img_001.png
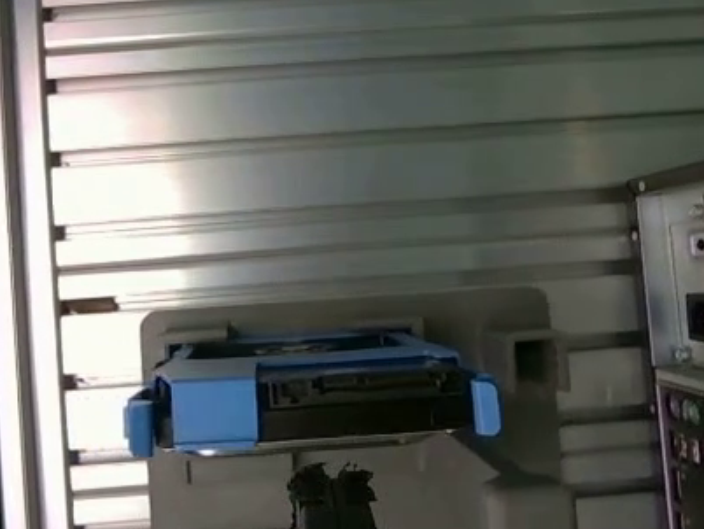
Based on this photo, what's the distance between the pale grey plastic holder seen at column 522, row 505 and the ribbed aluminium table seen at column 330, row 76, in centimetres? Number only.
23.8

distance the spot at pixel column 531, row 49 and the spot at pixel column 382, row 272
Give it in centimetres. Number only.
14.8

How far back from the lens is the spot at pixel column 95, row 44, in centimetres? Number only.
35.8

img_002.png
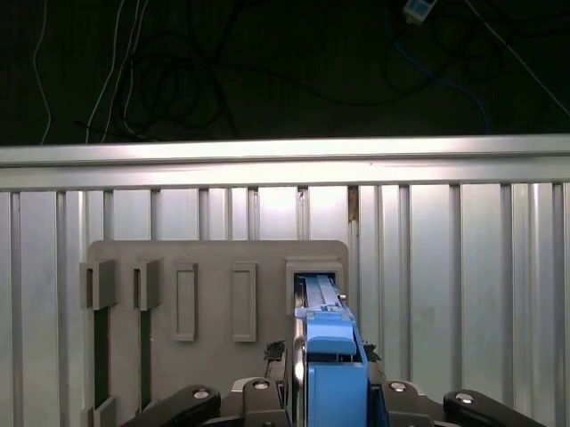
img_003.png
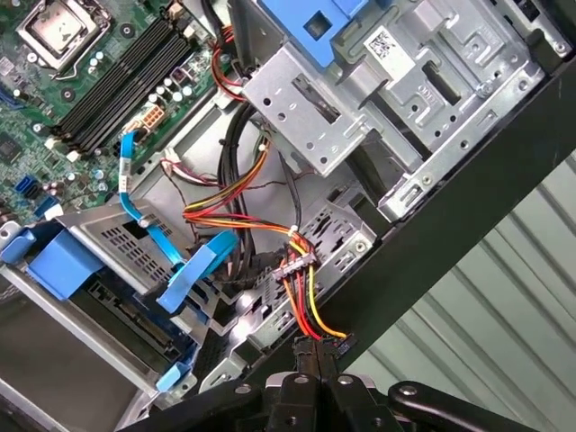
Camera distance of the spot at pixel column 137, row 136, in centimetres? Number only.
29.5

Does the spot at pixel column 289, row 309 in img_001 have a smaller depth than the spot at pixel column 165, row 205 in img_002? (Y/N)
N

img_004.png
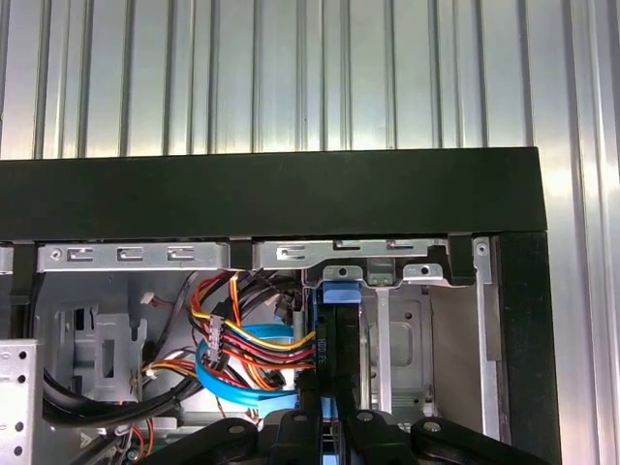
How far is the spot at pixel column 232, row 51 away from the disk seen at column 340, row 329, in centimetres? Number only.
28.9

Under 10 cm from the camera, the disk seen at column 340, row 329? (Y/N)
N

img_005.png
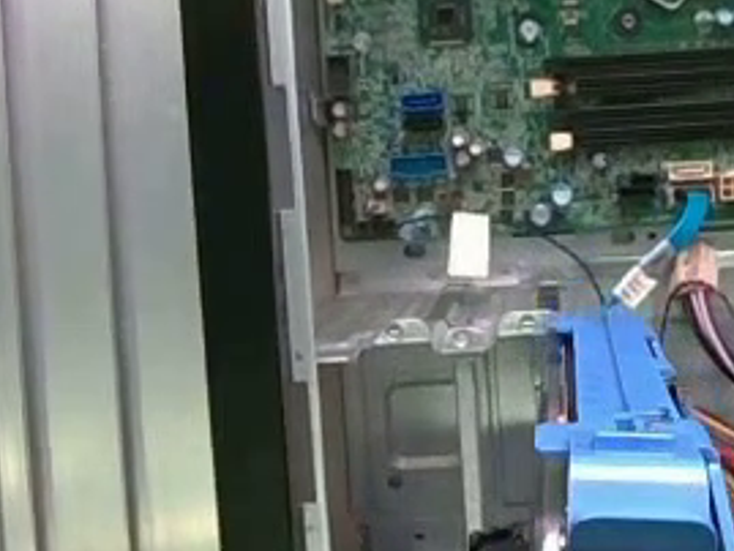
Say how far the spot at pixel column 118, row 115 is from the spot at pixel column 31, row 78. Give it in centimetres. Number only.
4.0

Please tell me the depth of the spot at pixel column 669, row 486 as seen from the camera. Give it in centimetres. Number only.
12.8

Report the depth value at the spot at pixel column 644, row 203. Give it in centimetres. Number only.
41.2

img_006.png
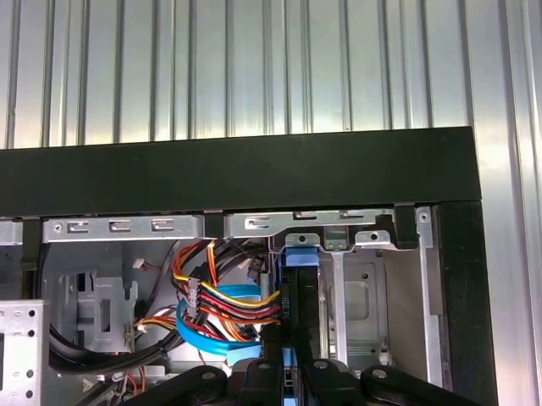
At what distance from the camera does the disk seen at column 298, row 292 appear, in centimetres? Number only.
17.2

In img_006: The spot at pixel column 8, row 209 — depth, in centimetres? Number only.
16.8

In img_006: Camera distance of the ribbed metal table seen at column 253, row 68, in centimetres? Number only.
34.8

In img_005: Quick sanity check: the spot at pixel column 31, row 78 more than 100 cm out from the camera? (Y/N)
N

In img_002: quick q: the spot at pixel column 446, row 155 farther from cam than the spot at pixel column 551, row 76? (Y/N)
N

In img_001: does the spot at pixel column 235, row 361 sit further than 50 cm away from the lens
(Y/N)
N

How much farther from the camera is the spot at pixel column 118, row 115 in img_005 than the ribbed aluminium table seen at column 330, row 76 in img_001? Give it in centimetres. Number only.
8.6

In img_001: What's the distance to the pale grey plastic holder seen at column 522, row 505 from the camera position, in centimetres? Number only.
23.6

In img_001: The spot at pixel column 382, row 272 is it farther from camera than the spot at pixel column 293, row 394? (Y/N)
Y

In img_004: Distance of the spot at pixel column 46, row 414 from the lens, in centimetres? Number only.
20.1

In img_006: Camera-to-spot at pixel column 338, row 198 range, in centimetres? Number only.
15.7

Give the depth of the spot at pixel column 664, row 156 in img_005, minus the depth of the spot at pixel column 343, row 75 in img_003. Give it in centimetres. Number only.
23.2

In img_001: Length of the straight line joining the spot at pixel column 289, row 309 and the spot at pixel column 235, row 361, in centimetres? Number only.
12.4

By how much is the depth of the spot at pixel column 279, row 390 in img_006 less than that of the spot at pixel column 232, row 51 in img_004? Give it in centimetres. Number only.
25.5

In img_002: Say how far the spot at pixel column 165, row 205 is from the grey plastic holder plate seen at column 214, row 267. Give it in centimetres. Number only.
6.4

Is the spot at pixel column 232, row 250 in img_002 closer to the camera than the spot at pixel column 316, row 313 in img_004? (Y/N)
N

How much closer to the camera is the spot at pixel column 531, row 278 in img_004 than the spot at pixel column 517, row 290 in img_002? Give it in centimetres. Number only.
12.3

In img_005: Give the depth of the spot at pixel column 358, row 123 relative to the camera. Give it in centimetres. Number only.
42.7

